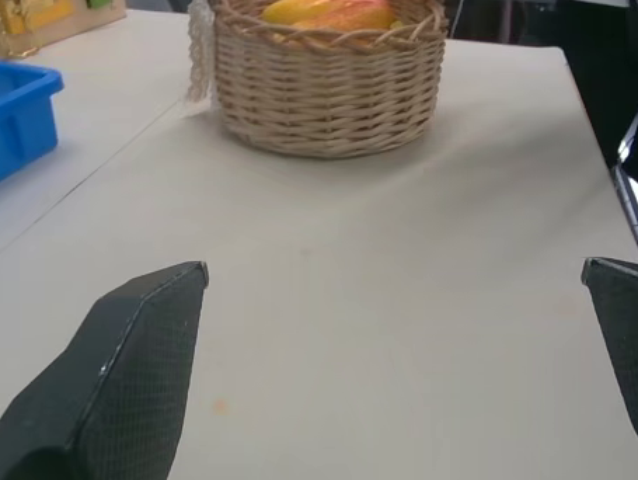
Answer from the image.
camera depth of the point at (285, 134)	423mm.
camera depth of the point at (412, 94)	424mm.
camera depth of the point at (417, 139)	459mm.
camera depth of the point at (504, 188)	405mm.
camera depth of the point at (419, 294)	306mm.
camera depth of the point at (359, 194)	385mm.
